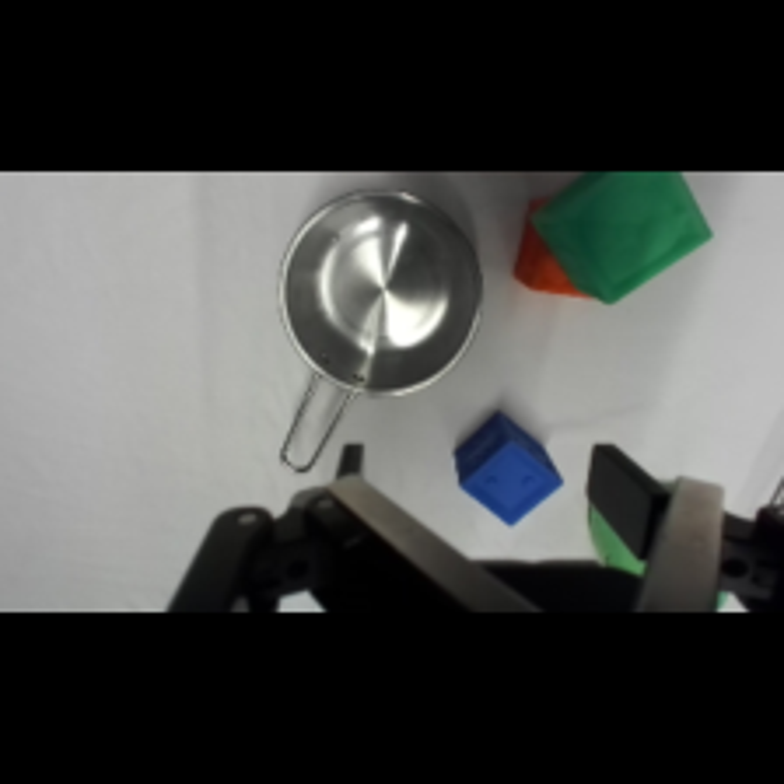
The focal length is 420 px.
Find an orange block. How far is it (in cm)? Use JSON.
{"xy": [540, 267], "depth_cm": 26.9}
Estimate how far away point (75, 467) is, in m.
0.388
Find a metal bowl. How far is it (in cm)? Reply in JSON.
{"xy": [383, 288], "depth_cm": 31.4}
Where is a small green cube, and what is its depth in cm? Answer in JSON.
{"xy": [621, 232], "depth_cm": 21.4}
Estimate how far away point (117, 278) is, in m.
0.323
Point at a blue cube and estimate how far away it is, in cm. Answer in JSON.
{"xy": [509, 467], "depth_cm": 31.3}
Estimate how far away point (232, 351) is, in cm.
34.1
